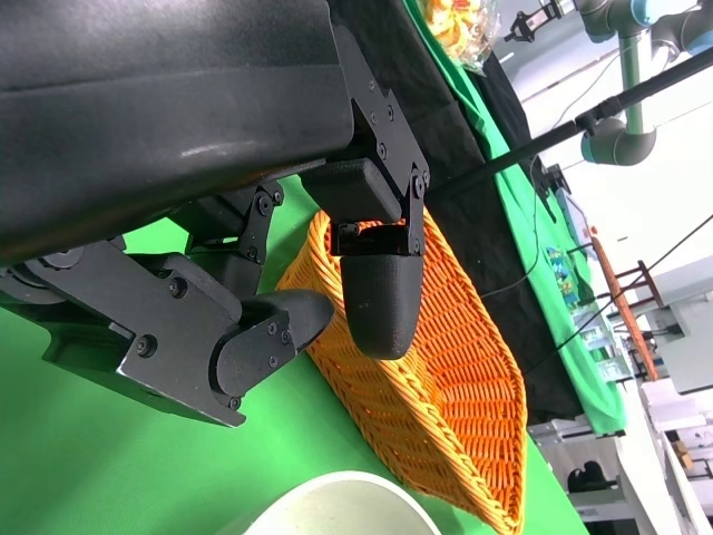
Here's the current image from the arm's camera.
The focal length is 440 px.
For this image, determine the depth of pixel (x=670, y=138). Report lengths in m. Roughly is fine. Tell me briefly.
Pixel (x=670, y=138) appears at a camera distance of 1.67 metres.
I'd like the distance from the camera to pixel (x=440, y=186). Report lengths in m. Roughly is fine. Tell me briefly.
From the lens, pixel (x=440, y=186) is about 0.83 metres away.
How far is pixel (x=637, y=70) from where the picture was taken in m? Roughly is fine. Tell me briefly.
The estimated depth of pixel (x=637, y=70) from the camera is 1.15 metres.
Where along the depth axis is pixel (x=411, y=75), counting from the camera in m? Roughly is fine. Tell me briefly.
Measured from the camera, pixel (x=411, y=75) is 0.75 metres away.
